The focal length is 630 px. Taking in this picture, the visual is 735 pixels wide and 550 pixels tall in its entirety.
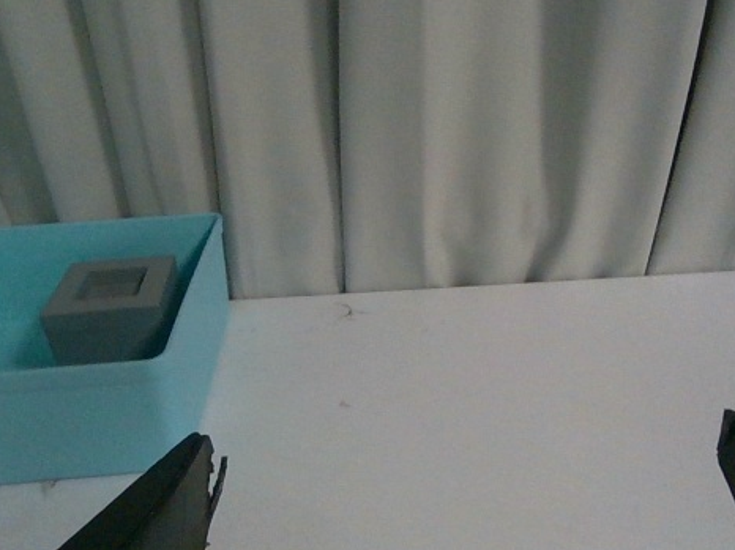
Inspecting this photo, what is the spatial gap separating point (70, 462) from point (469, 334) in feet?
1.144

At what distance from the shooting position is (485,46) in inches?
21.33

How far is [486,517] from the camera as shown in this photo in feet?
1.335

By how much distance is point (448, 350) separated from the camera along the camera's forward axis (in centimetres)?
57.1

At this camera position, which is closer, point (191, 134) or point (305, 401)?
point (305, 401)

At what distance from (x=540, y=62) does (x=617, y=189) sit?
0.151 meters

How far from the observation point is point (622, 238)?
0.641 metres

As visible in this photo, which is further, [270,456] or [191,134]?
[191,134]

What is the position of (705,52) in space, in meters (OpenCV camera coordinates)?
(0.295, -0.194, 0.540)

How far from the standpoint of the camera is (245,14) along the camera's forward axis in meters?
0.516

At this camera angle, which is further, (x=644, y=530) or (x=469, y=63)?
(x=469, y=63)

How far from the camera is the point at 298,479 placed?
1.459 ft

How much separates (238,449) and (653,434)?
1.038ft

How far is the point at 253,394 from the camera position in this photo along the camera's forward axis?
52.8cm

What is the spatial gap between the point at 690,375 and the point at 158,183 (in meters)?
0.506

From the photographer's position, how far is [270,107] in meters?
0.561

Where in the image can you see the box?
[41,399]

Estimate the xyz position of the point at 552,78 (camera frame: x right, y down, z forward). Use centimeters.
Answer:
(16.5, -17.6, 56.0)
